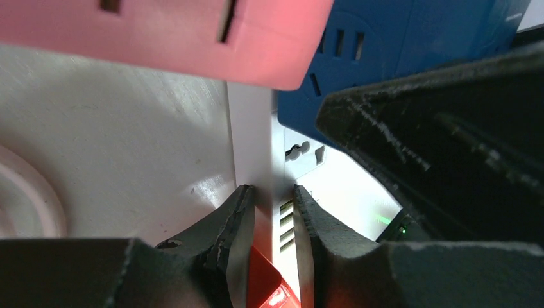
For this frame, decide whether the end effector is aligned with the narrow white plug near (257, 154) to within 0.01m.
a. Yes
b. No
b. No

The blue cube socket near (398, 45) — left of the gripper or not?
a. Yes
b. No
b. No

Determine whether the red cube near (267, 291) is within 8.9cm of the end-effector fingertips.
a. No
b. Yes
b. Yes

